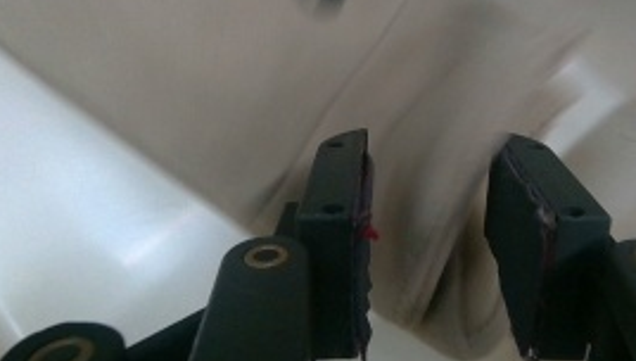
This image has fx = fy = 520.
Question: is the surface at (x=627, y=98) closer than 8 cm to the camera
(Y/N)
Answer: N.

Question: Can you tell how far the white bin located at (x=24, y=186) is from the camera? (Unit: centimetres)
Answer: 18 cm.

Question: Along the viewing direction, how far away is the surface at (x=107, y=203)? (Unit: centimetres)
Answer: 18 cm.

